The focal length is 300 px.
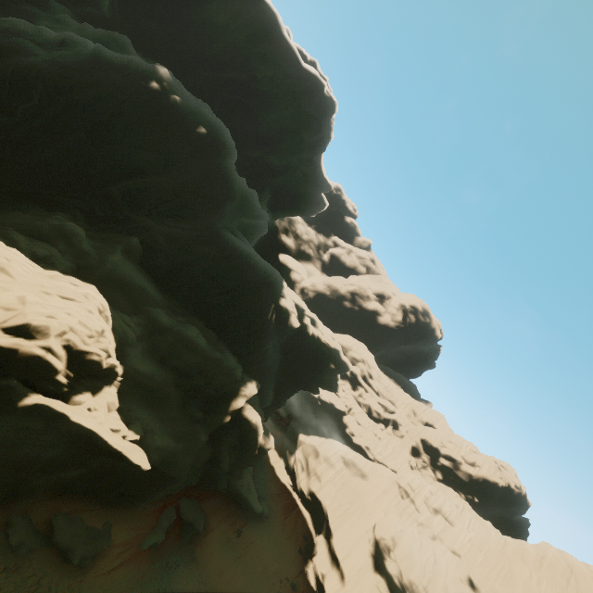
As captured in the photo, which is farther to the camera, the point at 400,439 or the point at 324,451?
the point at 400,439

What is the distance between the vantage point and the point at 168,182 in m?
25.2

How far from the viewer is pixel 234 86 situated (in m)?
37.4

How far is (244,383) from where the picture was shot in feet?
89.2

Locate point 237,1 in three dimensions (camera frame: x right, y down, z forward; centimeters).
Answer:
(-737, -3698, 3716)

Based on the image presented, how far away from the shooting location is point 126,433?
617 inches

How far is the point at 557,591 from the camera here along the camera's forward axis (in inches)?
1118

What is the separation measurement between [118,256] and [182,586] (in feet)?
81.9

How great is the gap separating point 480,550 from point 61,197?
54654mm

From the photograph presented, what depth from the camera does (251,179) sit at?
4666 cm

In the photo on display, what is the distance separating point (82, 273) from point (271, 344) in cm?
1878

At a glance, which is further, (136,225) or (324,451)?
(324,451)

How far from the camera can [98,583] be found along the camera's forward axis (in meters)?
17.1

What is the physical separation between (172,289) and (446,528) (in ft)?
138

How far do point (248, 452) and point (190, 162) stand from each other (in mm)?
26396

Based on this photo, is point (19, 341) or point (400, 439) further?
point (400, 439)

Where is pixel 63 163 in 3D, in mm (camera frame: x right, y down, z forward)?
(-17782, -10146, 22625)

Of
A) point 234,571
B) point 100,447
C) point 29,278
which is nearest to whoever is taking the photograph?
point 29,278

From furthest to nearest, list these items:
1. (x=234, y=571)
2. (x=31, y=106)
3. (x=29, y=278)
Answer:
(x=234, y=571), (x=31, y=106), (x=29, y=278)

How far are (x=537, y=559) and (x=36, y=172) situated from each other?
60.3 m

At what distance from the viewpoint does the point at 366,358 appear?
67.5 m

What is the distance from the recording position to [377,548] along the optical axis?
103 ft

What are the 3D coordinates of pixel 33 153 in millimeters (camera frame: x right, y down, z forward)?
(-18397, -10026, 20766)
